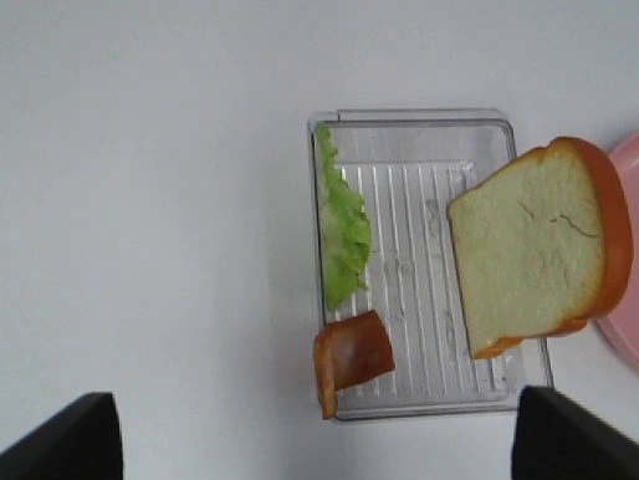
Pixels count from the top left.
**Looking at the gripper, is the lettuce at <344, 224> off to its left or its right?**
right

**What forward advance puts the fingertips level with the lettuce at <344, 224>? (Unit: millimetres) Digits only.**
222

